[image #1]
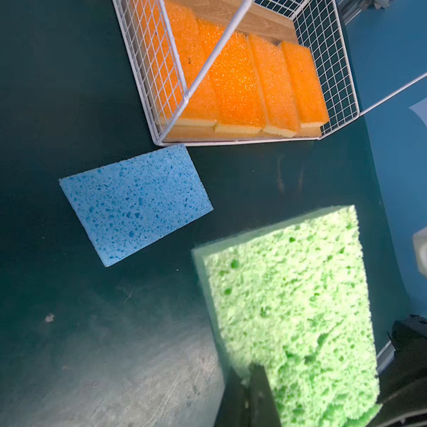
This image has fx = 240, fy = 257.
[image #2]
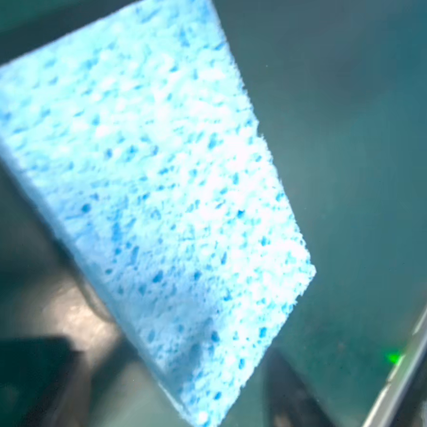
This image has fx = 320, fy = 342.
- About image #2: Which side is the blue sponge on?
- left
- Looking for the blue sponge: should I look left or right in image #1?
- left
